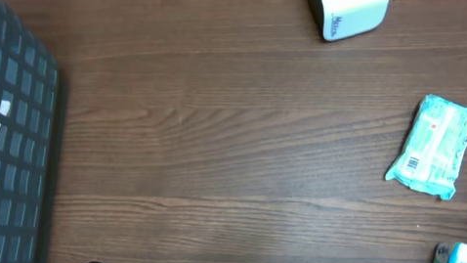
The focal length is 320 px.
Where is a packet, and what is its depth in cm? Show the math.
Pixel: (434, 147)
Endpoints: (417, 190), (450, 102)
Apparent size = sqrt((450 - 417)^2 + (190 - 102)^2) = 94 px
True size: about 12.0 cm
Depth = focal length * true size / apparent size = 320 * 12.0 / 94 = 40.9 cm
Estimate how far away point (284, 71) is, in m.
0.448
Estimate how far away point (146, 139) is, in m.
0.434
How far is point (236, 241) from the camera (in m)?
0.397
